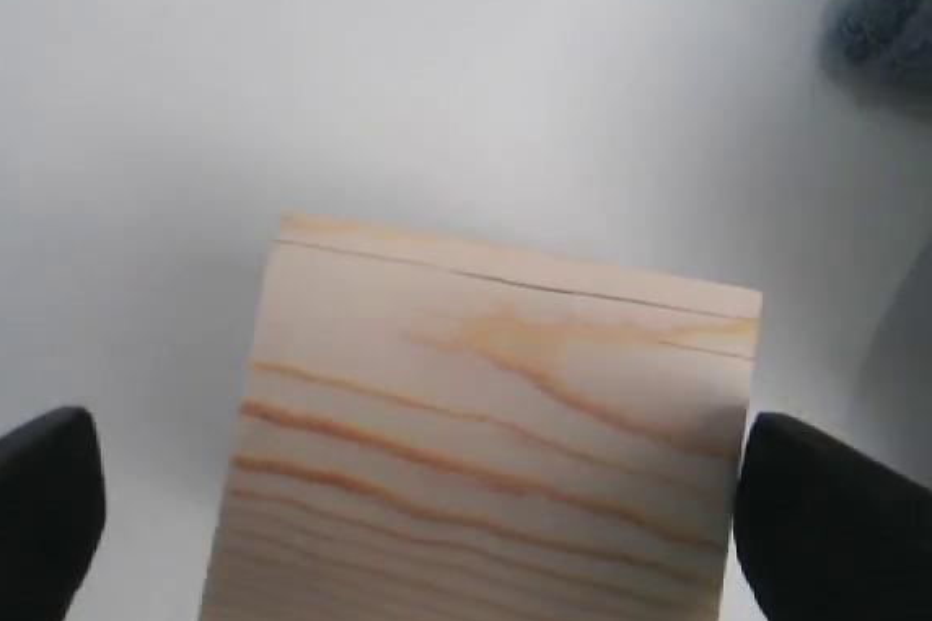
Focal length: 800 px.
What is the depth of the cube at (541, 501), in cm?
11.2
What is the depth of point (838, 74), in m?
0.198
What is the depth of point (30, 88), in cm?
22.4
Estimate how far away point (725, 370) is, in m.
0.110
